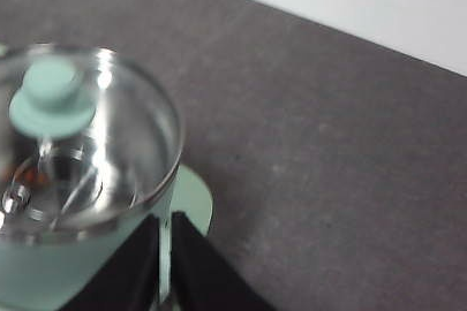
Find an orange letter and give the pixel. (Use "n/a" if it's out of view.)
n/a
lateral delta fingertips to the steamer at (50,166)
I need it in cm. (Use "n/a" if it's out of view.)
left 7.6 cm
